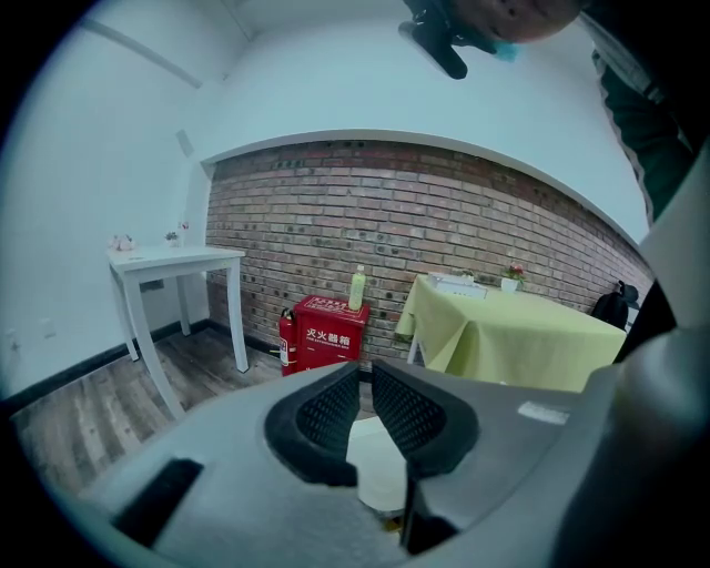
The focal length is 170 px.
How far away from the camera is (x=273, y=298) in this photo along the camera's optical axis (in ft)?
3.317

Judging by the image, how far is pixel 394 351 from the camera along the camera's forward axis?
92.6 cm

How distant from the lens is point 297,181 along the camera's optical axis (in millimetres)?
864

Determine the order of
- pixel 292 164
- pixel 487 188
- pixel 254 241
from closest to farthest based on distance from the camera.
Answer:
pixel 487 188
pixel 292 164
pixel 254 241

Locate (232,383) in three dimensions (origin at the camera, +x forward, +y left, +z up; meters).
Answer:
(0.749, 0.739, -0.597)

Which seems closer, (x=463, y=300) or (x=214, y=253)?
(x=463, y=300)

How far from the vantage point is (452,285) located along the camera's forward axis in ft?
1.560

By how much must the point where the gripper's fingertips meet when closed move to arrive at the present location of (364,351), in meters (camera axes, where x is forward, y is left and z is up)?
(0.849, -0.023, -0.367)

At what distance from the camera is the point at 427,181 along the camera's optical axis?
29.63 inches

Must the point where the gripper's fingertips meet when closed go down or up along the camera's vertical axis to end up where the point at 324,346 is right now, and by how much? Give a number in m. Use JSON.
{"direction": "down", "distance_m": 0.268}

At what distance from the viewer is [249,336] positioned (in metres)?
1.102

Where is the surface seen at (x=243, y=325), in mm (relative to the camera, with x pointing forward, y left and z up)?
(1107, 882, -339)

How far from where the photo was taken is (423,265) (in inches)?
32.53

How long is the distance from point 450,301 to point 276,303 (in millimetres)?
993

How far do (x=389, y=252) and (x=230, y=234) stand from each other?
1.108 meters

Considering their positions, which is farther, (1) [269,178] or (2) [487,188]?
(1) [269,178]

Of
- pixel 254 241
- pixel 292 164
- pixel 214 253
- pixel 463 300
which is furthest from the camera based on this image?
pixel 254 241

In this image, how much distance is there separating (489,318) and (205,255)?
0.944m

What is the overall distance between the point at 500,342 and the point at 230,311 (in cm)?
110.1

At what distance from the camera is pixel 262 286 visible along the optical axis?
101.3 centimetres

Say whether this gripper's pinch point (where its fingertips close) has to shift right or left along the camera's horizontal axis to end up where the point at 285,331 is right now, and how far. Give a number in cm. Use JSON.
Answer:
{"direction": "left", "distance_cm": 40.5}

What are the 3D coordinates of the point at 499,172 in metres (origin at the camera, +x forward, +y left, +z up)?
(0.663, -0.776, 0.602)

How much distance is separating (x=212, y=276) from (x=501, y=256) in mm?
1995

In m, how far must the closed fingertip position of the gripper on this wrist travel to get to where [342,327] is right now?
0.659

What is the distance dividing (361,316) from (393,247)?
0.382 metres

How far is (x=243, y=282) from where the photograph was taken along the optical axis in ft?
3.407
